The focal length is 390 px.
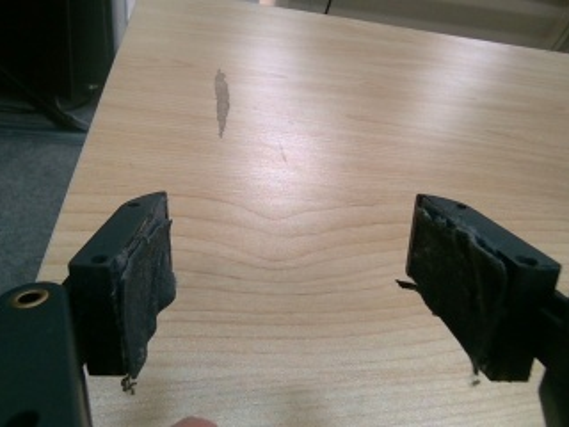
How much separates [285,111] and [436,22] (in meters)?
1.490

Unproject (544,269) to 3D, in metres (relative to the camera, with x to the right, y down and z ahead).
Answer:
(0.045, 0.010, 0.070)

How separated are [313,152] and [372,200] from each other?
0.149 feet

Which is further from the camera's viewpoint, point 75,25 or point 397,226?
point 75,25

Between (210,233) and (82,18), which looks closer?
(210,233)

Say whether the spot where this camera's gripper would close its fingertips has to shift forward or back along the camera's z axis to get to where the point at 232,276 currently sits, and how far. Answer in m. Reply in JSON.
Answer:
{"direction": "forward", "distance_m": 0.034}

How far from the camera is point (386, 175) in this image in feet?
0.739

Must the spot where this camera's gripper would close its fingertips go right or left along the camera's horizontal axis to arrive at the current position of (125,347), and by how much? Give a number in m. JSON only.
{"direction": "left", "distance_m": 0.030}

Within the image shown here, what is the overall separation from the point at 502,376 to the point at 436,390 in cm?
6.2

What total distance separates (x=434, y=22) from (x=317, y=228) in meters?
1.577

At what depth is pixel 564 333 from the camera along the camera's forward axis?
0.067 m

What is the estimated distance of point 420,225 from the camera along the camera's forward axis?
10.2cm

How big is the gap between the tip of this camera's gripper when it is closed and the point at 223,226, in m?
0.059

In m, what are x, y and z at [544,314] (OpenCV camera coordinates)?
(0.046, 0.018, 0.072)

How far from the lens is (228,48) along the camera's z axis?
0.311 m

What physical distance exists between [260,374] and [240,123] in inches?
5.96

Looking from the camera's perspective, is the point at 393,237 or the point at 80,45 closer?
the point at 393,237

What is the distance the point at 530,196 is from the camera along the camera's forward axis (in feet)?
0.803

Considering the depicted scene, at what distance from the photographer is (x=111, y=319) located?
66mm

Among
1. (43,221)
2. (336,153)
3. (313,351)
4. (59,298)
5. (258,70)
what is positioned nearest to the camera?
(59,298)

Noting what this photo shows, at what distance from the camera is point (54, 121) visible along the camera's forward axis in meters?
1.155

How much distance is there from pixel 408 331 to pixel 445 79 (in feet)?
0.985

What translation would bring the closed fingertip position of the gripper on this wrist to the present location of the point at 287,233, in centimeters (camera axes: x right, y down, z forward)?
(0.0, 0.7, 5.9)

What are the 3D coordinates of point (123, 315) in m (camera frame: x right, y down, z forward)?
(-0.029, 0.018, 0.067)

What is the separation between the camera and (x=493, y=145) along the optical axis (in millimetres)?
288

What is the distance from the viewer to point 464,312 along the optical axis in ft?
0.279

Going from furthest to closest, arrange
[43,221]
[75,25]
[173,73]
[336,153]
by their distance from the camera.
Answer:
[75,25] > [43,221] > [173,73] > [336,153]
